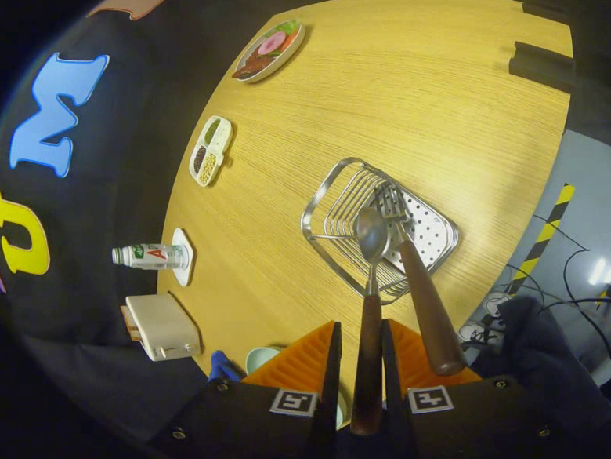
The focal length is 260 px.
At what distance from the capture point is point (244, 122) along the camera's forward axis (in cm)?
49.5

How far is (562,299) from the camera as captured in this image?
462mm

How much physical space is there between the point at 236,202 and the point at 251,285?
17.5 cm

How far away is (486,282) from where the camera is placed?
0.178 meters

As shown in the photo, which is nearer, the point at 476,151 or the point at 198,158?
the point at 476,151

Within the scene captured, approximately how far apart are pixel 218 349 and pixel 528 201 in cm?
62.7

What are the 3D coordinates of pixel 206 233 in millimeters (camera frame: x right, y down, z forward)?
(-222, 11, 543)

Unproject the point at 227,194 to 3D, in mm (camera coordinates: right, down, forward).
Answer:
(-157, -78, 492)

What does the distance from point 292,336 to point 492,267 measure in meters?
0.273

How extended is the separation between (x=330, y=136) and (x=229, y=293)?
356mm

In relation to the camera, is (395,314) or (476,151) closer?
(476,151)

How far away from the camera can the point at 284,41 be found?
41.5cm

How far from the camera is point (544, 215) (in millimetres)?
541

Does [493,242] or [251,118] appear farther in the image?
[251,118]

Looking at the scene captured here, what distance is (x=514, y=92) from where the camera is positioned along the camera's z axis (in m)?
0.155

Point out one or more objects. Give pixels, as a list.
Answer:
- spoon (370,277)
- fork (415,269)
- wire cutlery holder (428,234)

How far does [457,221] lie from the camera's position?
0.200m

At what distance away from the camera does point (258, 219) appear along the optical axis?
407 millimetres
